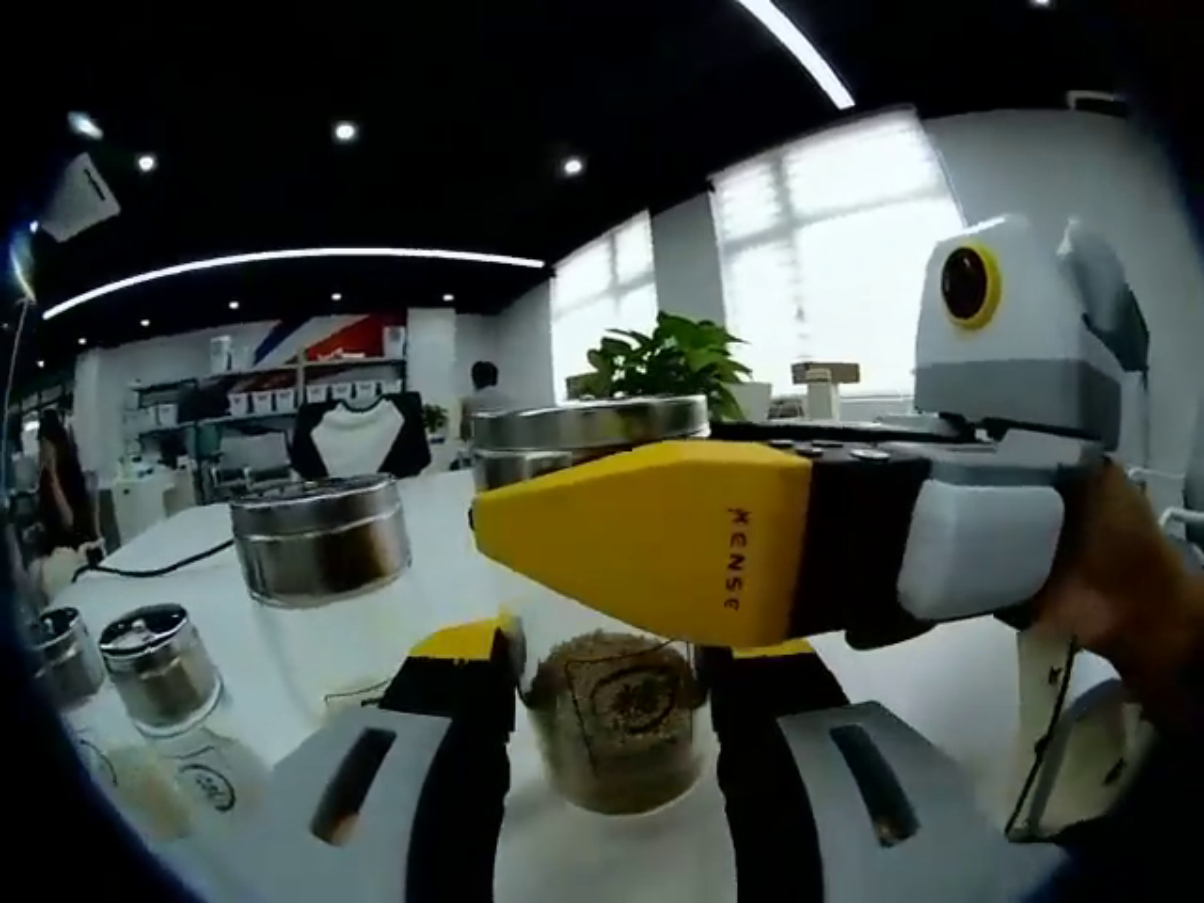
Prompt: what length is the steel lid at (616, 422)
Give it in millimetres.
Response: 47

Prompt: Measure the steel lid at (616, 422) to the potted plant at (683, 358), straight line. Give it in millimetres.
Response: 794

